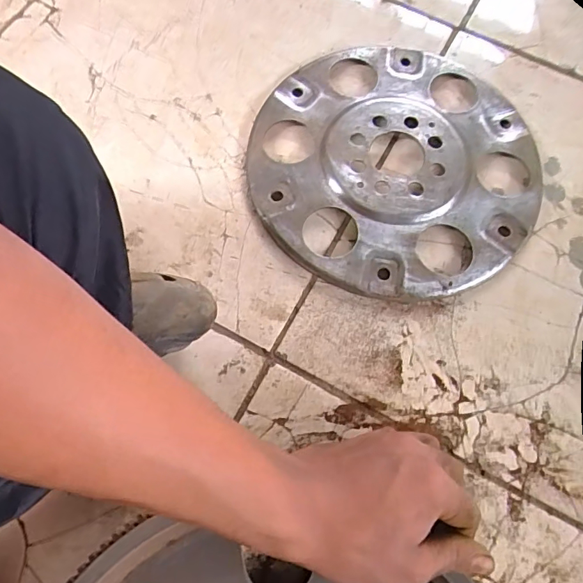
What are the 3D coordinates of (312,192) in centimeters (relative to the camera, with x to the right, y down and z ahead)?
(1.9, -8.7, 41.7)

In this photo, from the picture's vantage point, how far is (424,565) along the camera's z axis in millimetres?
257

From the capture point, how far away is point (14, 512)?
0.279 metres

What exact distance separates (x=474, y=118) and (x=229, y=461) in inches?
14.90

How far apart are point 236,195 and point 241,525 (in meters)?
0.286

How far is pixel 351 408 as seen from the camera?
0.368 meters

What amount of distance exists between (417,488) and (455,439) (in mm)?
114

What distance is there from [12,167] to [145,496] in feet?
0.491

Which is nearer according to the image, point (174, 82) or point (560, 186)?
point (560, 186)

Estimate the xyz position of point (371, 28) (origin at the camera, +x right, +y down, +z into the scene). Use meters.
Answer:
(0.083, -0.271, 0.488)

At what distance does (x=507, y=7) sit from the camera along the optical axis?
533 mm

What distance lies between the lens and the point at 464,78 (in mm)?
450

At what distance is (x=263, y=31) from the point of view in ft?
1.609

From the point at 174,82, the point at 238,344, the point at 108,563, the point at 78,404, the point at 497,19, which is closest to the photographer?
the point at 78,404

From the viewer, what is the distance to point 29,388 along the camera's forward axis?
16.2cm

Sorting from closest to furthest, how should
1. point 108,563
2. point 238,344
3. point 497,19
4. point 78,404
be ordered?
point 78,404 < point 108,563 < point 238,344 < point 497,19

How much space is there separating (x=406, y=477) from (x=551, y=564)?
16.2cm

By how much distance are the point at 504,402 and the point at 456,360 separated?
47 mm

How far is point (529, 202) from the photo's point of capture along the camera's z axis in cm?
41.0

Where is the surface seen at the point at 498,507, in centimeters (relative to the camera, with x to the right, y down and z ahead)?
(15.1, 15.7, 34.6)

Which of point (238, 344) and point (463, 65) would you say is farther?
point (463, 65)

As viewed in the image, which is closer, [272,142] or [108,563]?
[108,563]

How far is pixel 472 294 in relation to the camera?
397 millimetres
